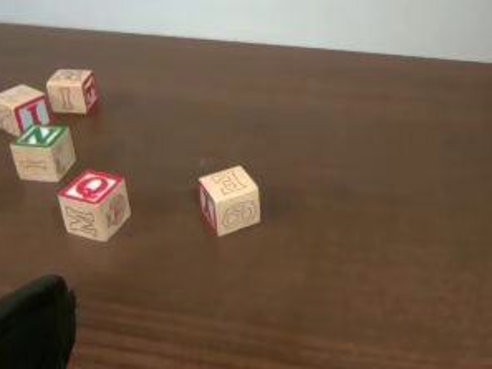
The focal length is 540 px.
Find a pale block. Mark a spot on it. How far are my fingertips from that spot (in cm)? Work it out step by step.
Where the fingertips would meet: at (327, 306), depth ≈ 9.5 cm
Pale block: at (227, 186), depth ≈ 35.1 cm
Forward = object depth - fingertip depth = 35.1 - 9.5 = 25.6 cm
Right of the fingertips ≈ -6.5 cm
Down from the fingertips ≈ 1.5 cm
Total distance = √(forward² + right² + down²) = √(25.6² + (-6.5)² + 1.5²) = 26.5 cm
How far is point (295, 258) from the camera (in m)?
0.340
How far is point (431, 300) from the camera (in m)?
0.317
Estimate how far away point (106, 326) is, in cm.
28.8
